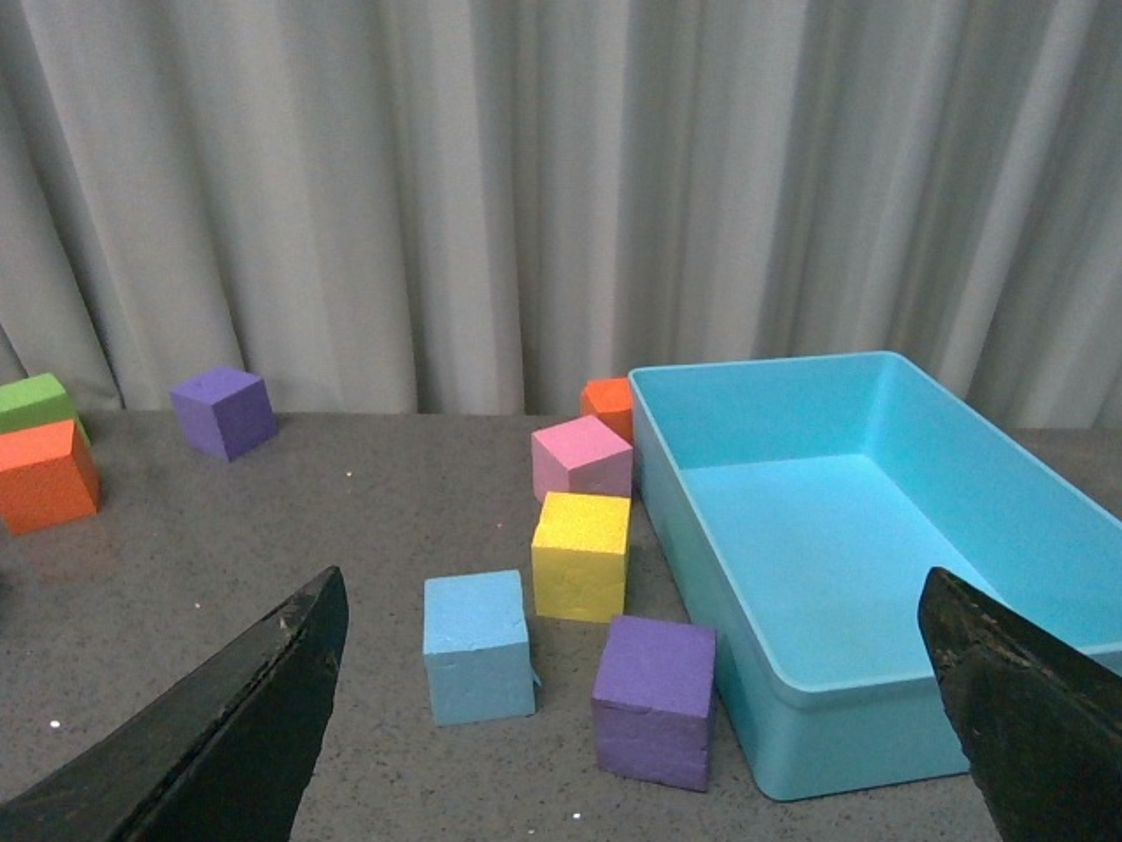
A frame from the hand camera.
Estimate the camera's range to the blue block near (x=477, y=644). Answer in mm. No need to be exact. Reply in plain English.
It's 374 mm away.

What's the grasp width for the blue block near (x=477, y=644) in mm? No need to be exact. Reply in plain English.
I'd estimate 57 mm.

What is the longest measurement of the blue block near (x=477, y=644) in mm? No need to be exact. Reply in plain English.
It's 84 mm long.

